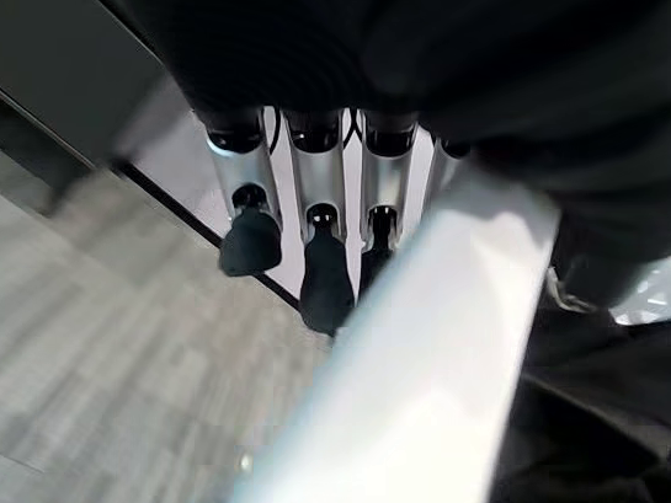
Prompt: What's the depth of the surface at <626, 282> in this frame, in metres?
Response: 0.076 metres

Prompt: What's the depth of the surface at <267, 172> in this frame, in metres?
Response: 0.131 metres

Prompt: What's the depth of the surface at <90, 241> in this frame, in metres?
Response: 1.044 metres

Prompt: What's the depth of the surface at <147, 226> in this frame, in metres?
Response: 1.214 metres

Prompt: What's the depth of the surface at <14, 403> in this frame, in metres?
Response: 0.727 metres

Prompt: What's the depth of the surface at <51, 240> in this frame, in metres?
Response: 0.973 metres

